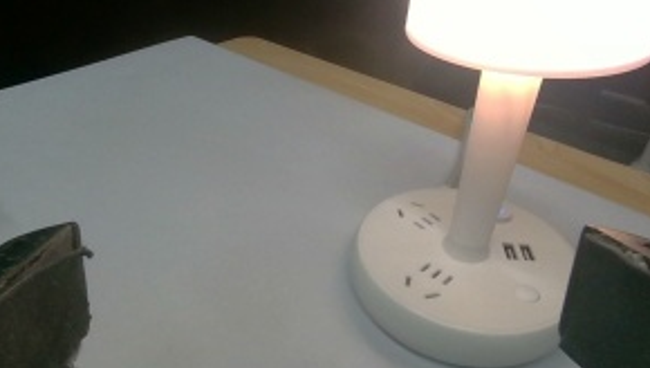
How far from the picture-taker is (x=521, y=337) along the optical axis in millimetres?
223

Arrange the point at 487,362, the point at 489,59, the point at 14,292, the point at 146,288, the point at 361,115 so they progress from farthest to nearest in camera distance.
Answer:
the point at 361,115, the point at 146,288, the point at 487,362, the point at 489,59, the point at 14,292

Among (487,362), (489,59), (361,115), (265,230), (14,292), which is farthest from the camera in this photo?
(361,115)

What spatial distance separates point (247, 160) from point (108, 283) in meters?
0.154

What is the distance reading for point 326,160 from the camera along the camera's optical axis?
0.390m

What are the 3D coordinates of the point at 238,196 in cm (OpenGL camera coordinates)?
(-6.2, -0.9, -34.5)

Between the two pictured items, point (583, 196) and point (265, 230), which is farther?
point (583, 196)

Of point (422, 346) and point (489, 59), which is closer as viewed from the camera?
point (489, 59)

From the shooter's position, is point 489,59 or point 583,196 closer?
point 489,59

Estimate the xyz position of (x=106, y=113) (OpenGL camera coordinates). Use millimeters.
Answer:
(-206, 67, -442)

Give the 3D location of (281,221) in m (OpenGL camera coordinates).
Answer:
(-0.030, -0.025, -0.325)

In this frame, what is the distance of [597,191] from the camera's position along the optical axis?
16.21 inches

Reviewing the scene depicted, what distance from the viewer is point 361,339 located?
0.248 m

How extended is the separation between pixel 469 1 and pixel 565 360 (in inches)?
7.06

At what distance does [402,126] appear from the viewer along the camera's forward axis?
443 millimetres

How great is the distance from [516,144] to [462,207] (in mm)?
40

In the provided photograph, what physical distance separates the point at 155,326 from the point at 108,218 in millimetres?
105

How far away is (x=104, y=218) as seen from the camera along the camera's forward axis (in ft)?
1.033

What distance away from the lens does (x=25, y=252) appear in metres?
0.072

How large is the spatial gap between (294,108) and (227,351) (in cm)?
27.6

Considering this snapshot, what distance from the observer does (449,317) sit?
0.226 meters

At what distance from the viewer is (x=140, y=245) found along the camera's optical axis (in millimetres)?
296
